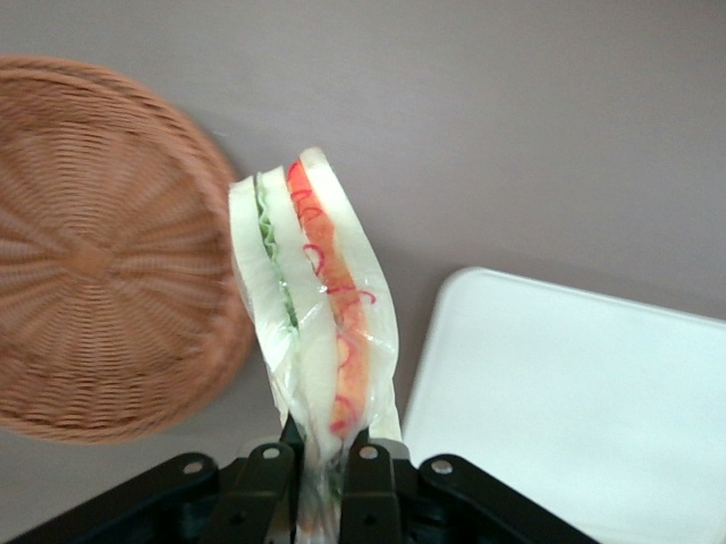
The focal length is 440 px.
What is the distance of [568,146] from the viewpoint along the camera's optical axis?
0.382 m

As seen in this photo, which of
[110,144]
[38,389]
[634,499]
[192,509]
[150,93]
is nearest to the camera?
[192,509]

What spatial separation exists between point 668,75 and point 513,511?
424 mm

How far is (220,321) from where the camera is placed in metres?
0.371

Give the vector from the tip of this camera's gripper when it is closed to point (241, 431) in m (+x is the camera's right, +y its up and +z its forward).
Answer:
(-0.108, -0.095, 0.258)

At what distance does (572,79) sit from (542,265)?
0.160m

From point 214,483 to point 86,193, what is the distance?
330mm

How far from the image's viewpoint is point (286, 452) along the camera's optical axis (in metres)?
0.117

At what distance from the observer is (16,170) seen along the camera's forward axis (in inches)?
13.62

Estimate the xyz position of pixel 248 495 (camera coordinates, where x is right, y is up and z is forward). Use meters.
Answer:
(-0.025, -0.047, 0.093)

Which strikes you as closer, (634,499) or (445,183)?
(445,183)

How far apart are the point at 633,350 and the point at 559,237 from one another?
5.46 inches

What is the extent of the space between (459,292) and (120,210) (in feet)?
0.974

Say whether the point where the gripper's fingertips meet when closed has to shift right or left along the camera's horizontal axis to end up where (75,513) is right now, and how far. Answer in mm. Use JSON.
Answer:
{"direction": "left", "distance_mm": 50}

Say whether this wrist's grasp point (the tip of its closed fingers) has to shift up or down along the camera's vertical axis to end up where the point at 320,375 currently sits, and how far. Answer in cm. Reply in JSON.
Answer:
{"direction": "up", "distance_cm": 2.2}

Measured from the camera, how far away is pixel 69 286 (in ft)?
1.208

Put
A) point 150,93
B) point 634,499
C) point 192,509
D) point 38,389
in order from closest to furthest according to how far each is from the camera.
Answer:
1. point 192,509
2. point 150,93
3. point 38,389
4. point 634,499

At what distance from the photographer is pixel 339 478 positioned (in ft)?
0.393

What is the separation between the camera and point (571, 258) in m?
0.404

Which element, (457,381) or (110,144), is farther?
(457,381)

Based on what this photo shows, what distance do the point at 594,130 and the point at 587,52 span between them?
0.210 feet

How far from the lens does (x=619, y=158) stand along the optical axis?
386 mm

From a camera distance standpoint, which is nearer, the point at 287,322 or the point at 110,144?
the point at 287,322

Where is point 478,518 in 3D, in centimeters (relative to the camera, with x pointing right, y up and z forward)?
(2.4, -5.1, 9.3)

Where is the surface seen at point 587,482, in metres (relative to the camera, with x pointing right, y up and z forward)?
(0.230, -0.213, 0.454)

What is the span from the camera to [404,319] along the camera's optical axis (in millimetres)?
407

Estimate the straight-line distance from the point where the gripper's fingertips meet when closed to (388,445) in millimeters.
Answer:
44
